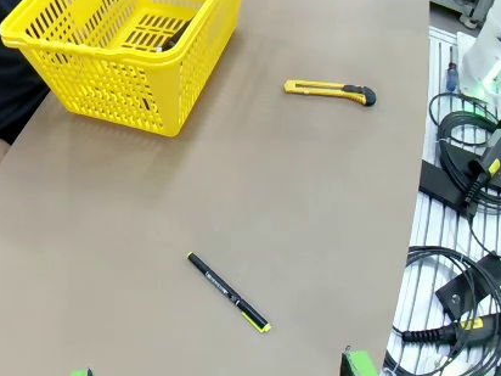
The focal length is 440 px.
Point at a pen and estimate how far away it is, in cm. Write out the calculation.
Location: (242, 304)
Opposite edges: (189, 253), (266, 330)
Span in pixels = sqrt((266 - 189)^2 + (330 - 253)^2) = 109 px
Real span: about 13.2 cm
Distance from the camera = focal length * real span / span in pixels = 440 * 13.2 / 109 = 53.3 cm
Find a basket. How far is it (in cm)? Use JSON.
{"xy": [93, 27], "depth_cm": 64.9}
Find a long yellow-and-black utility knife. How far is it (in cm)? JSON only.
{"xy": [360, 94], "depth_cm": 62.2}
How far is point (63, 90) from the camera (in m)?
0.575
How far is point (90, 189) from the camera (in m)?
0.596
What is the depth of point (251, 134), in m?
0.615
